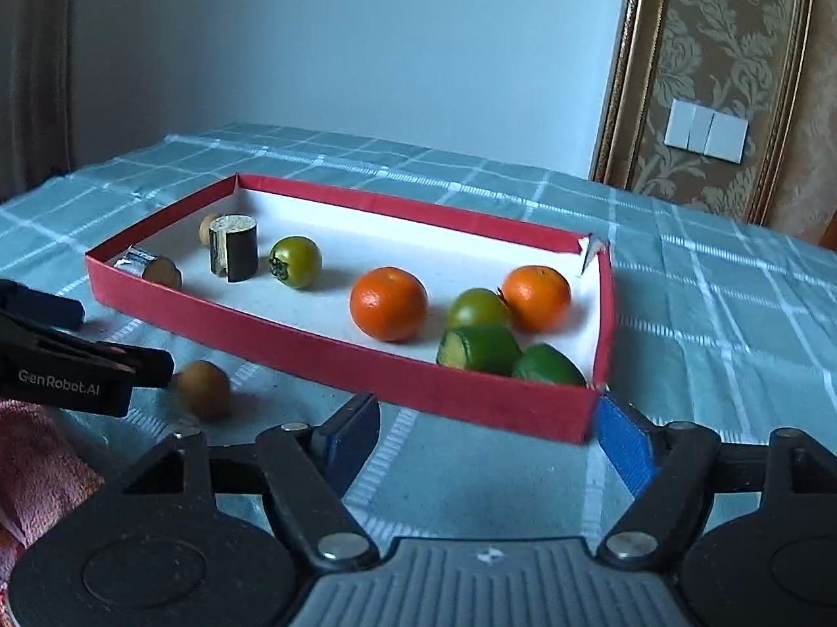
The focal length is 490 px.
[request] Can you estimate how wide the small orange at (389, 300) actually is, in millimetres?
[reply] roughly 44 mm
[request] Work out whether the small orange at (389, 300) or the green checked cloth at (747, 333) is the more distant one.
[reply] It would be the green checked cloth.
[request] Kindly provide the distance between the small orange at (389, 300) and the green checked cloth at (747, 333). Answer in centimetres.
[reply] Best guess: 27.5 cm.
